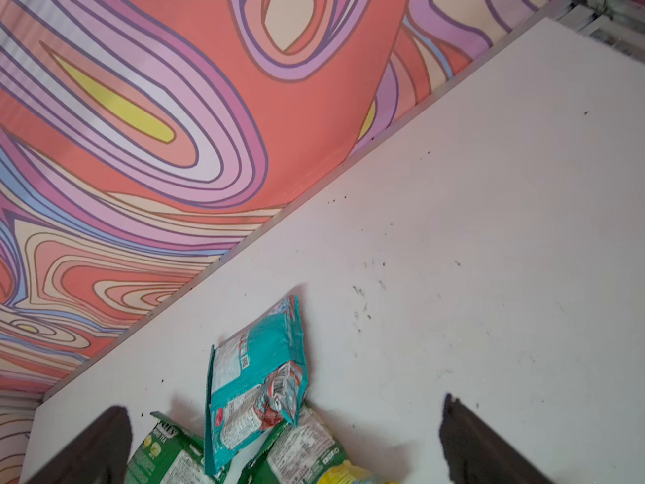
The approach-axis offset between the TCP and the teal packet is 189 millimeters.
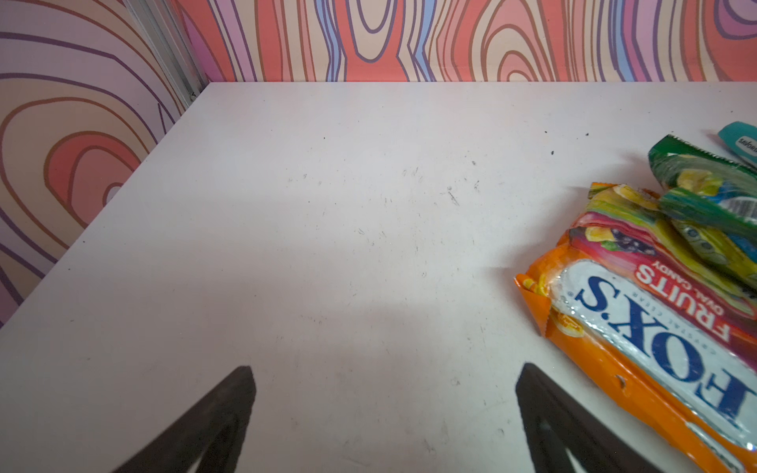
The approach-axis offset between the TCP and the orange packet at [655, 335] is 34 millimeters.
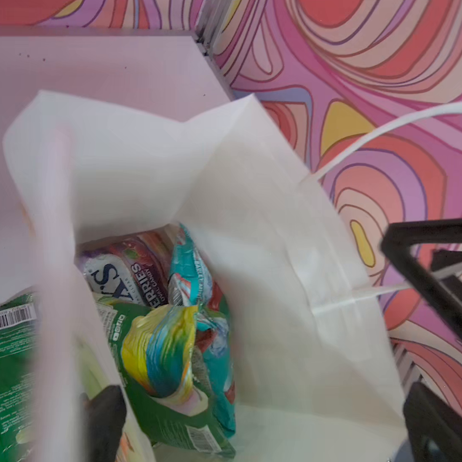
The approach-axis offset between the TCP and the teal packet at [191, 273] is 157 millimeters.
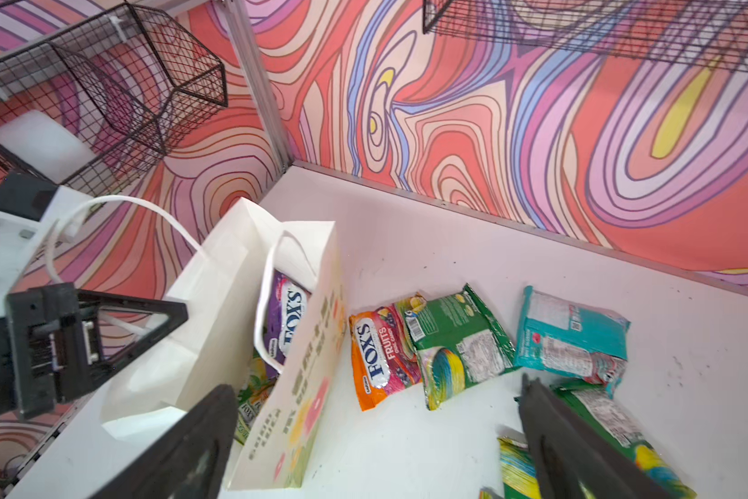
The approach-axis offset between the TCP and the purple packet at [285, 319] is 202 millimeters.
